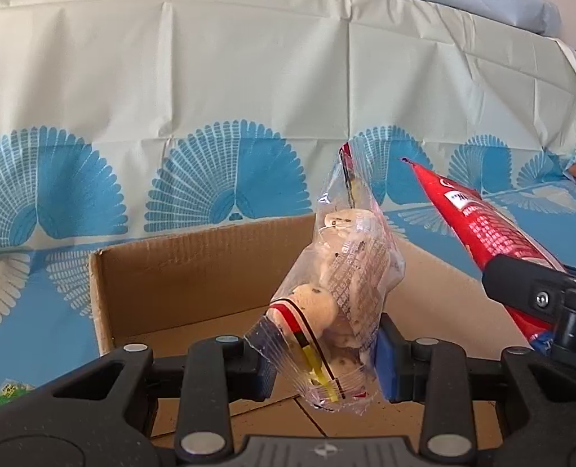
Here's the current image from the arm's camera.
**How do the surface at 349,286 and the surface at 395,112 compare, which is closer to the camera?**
The surface at 349,286

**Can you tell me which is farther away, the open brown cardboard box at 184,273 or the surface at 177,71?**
The surface at 177,71

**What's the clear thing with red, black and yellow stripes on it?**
It's a transparent plastic packet with round, beige, biscuit-like pieces inside.

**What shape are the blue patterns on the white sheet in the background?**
They're fan or scallop shaped, with dotted rays spreading outward.

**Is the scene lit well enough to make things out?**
Yes, it's evenly and brightly lit, though the black gripper parts are fairly dark.

